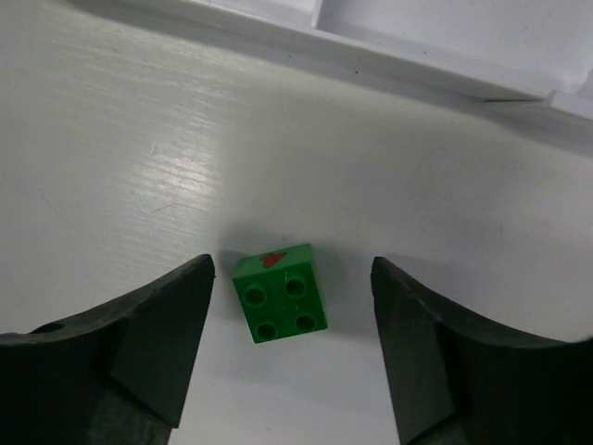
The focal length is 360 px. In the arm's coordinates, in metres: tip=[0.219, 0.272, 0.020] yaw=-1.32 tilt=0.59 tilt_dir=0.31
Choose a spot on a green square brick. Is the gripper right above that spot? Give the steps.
Green square brick: pixel (276, 287)
Going straight down, the gripper lands at: (291, 265)
Offset right in the picture ≈ -0.004 m
Offset up in the picture ≈ -0.005 m
Picture right, in the arm's axes = (cos(yaw), sin(yaw)) = (cos(-1.32), sin(-1.32)) = (0.248, -0.969)
Picture up, in the arm's axes = (-sin(yaw), cos(yaw)) = (0.969, 0.248)
Move = offset right × picture right + offset up × picture up = -0.004 × (0.248, -0.969) + (-0.005) × (0.969, 0.248) = (-0.006, 0.003) m
New position = tip + move = (0.219, 0.272) + (-0.006, 0.003) = (0.213, 0.275) m
Length of the move = √((-0.006)² + 0.003²) = 0.007 m
Lined up (within 0.02 m)? 0.007 < 0.02, so yes
